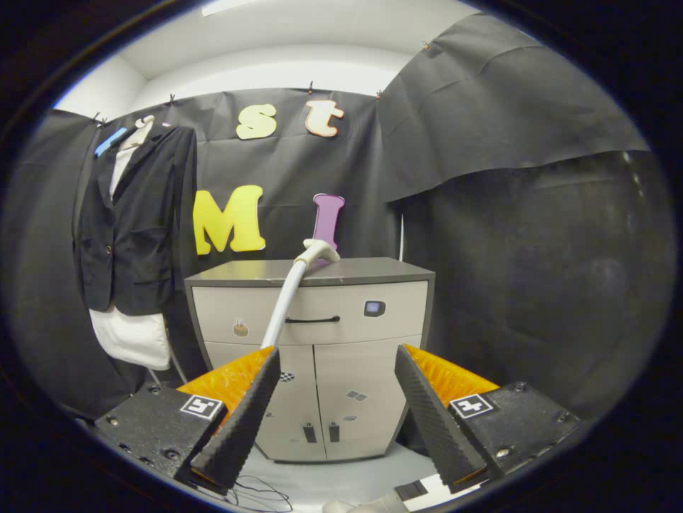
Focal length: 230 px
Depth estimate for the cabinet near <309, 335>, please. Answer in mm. 456 millimetres
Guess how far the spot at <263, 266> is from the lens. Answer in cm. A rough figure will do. 61 centimetres
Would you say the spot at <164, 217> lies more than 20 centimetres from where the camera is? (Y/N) Y
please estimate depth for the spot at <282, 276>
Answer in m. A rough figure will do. 0.45 metres
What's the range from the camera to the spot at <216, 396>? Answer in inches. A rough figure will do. 3 inches
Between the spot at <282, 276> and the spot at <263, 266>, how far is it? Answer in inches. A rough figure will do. 7 inches
